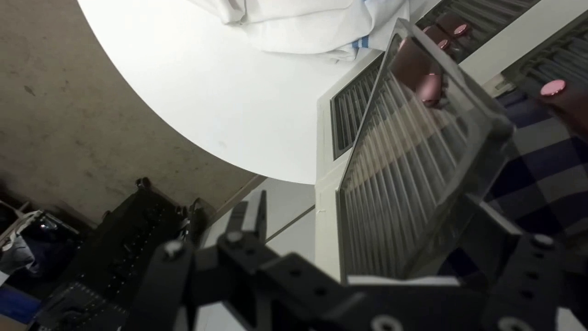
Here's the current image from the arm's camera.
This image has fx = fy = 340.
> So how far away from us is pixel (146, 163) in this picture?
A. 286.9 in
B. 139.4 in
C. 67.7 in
C
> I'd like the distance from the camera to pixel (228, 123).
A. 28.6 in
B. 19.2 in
A
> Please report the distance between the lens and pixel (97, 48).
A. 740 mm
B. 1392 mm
B
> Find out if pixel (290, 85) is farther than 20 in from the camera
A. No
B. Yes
B
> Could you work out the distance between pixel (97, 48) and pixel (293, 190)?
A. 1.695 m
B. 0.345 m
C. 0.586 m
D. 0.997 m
D
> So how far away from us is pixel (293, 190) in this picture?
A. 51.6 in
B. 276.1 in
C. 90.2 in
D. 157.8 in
A
